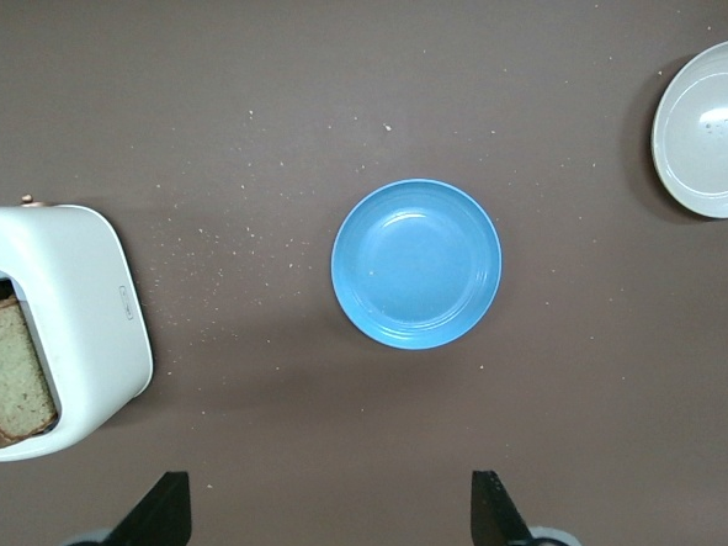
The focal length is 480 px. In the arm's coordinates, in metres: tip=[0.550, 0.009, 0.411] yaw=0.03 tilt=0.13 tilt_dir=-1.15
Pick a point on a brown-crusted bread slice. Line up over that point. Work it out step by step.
Brown-crusted bread slice: pixel (9, 406)
Where the gripper would land: (337, 285)
Error right in the image ≈ -0.255 m
Error up in the image ≈ -0.055 m
Image right, in the arm's axes = (cos(yaw), sin(yaw)) = (cos(0.03), sin(0.03)) = (1.000, 0.030)
Image up, in the arm's axes = (-sin(yaw), cos(yaw)) = (-0.030, 1.000)
Move = error right · image right + error up · image up = -0.255 · (1.000, 0.030) + (-0.055) · (-0.030, 1.000) = (-0.253, -0.063) m
Goal = tip + move = (0.550, 0.009) + (-0.253, -0.063) = (0.297, -0.054) m
Distance to move = √((-0.253)² + (-0.063)²) = 0.261 m
Already lined up (within 0.02 m)? 0.261 ≥ 0.02, so no
